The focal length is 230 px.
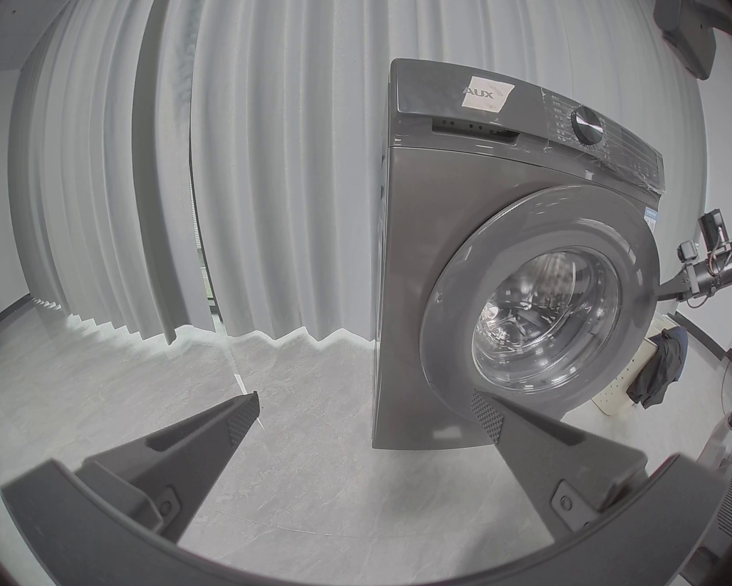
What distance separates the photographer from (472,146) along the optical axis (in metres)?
0.246

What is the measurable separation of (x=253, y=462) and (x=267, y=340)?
0.577 meters

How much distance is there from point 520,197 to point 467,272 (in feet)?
0.447

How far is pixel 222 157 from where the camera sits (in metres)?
0.685

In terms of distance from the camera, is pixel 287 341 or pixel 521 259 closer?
pixel 521 259

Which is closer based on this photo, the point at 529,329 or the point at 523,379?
the point at 523,379

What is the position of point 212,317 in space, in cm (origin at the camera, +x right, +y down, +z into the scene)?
(-75.2, 12.7, 98.8)

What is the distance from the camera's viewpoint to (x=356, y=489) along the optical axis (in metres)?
0.487

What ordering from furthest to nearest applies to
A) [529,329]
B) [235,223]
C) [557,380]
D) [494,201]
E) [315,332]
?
[315,332] → [235,223] → [529,329] → [557,380] → [494,201]

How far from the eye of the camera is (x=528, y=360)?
0.449 metres

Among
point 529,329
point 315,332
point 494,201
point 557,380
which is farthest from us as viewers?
point 315,332

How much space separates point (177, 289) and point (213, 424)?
3.741 ft

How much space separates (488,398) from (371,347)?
3.054ft

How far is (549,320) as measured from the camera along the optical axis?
478mm

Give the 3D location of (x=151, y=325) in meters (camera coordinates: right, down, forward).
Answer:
(-0.990, 0.163, 0.805)

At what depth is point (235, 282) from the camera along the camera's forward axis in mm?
907

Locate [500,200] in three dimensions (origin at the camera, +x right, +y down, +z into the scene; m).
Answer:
(0.190, -0.128, 0.278)

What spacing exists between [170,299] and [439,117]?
1.192 m

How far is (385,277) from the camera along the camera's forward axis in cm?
34.4

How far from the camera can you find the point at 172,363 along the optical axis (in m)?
0.805

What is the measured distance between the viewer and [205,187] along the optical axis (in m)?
0.699

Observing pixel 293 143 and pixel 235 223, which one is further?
pixel 235 223

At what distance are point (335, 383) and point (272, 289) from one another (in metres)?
0.463
